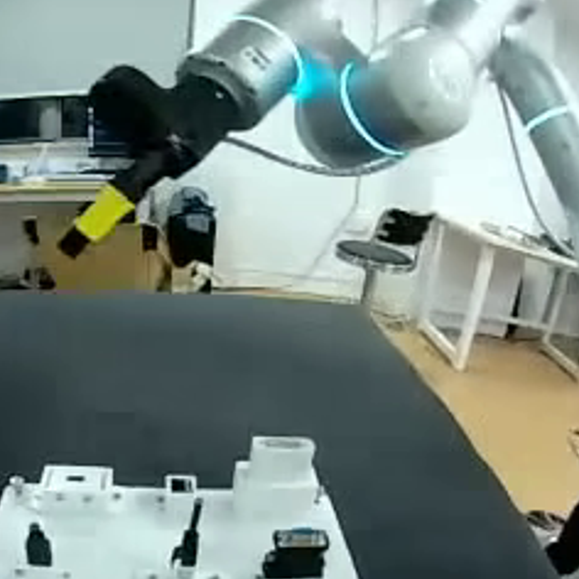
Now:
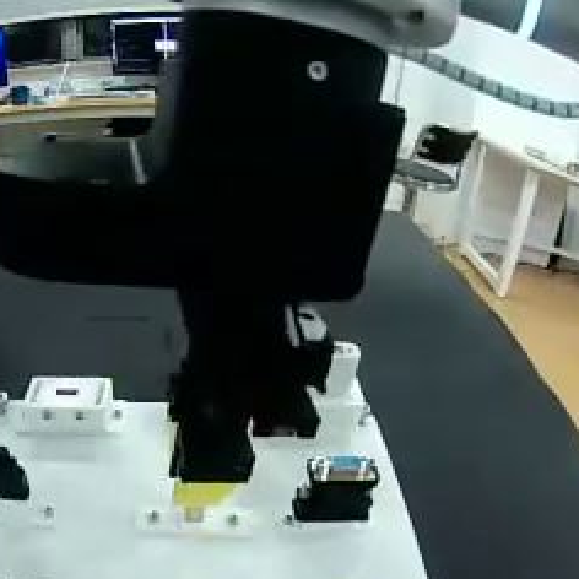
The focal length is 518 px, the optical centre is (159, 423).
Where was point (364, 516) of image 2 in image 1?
[318, 574]
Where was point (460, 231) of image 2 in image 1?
[419, 308]
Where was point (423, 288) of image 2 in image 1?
[370, 378]
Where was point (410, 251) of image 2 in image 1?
[361, 343]
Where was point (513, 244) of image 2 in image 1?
[471, 317]
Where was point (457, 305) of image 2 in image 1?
[401, 392]
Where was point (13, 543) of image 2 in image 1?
out of view
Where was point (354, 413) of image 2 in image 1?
[310, 493]
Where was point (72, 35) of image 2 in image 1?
[51, 114]
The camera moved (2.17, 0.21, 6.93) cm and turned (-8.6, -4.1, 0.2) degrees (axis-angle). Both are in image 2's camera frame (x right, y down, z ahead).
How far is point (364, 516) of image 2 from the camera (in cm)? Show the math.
Match in image 1: (318, 574)
Lens distortion: too large to triangulate
Depth by eye ≈ 24.0 cm
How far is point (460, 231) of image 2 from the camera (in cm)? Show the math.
Match in image 1: (419, 308)
Lens distortion: too large to triangulate
Depth by eye ≈ 230.5 cm
